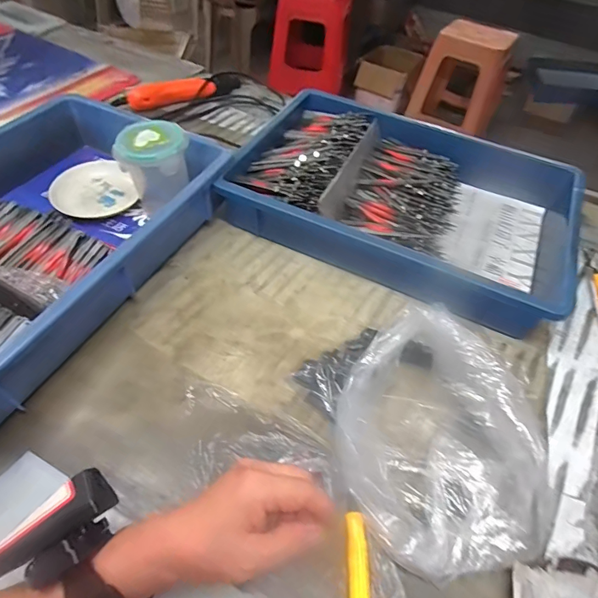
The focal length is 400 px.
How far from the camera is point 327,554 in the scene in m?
0.314

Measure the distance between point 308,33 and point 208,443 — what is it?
1.908 metres

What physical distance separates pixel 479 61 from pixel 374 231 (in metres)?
1.551

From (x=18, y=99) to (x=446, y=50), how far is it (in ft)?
5.107

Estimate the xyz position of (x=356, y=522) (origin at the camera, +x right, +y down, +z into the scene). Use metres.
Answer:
(0.047, 0.181, 0.325)

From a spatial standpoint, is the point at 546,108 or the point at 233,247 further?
the point at 546,108

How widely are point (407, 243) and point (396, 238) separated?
15 millimetres

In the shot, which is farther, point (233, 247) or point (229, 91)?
point (229, 91)

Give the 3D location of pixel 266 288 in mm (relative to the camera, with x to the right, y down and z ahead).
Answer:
(-39, -12, 489)

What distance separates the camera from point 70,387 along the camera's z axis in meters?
0.390

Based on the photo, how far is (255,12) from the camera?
185.5 cm

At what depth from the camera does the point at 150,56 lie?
0.886 m

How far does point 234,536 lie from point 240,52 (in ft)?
7.243

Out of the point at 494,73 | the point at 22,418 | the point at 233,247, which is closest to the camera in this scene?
the point at 22,418

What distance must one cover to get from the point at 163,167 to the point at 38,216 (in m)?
0.173

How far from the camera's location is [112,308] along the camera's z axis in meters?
0.434

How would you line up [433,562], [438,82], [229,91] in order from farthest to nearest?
[438,82] > [229,91] > [433,562]

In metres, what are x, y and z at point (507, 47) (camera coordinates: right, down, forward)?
(0.834, -1.005, 1.602)

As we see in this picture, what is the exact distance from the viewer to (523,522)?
1.001 ft

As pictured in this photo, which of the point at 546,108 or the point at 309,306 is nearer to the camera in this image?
the point at 309,306

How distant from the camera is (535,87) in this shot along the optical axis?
1990 millimetres

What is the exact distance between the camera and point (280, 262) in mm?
518

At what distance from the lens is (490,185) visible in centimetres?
62.8
